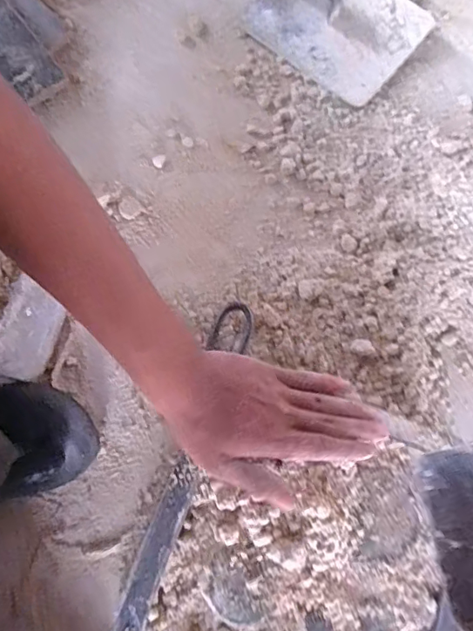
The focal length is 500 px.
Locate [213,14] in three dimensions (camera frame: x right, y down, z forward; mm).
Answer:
(-30, -394, 653)

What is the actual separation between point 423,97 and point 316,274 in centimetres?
28.3

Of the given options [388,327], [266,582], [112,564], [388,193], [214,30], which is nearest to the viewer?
[266,582]

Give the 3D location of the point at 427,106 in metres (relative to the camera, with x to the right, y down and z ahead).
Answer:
(0.241, -0.263, 0.627)

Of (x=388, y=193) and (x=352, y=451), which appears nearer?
(x=352, y=451)

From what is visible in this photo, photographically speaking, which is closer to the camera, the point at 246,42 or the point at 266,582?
the point at 266,582

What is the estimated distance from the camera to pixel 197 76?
0.630 metres

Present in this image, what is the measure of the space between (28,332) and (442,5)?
0.669m

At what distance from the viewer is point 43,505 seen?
1.604ft

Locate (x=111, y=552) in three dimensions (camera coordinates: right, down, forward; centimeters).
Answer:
(-12.1, 23.1, 48.2)

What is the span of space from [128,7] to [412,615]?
29.60 inches

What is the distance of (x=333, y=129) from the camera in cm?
61.9

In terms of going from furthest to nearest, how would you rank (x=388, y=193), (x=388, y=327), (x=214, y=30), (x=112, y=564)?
1. (x=214, y=30)
2. (x=388, y=193)
3. (x=388, y=327)
4. (x=112, y=564)

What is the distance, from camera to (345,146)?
0.614 meters

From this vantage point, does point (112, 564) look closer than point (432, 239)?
Yes

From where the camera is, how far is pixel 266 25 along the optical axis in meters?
0.647

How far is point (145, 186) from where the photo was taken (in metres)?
0.590

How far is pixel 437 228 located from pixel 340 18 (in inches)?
12.05

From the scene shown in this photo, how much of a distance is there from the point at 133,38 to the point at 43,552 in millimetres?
617

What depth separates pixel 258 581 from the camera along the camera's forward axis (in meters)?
0.368

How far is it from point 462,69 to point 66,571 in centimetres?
75.0

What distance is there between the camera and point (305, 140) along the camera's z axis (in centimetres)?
61.1

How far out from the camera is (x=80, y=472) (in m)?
0.495
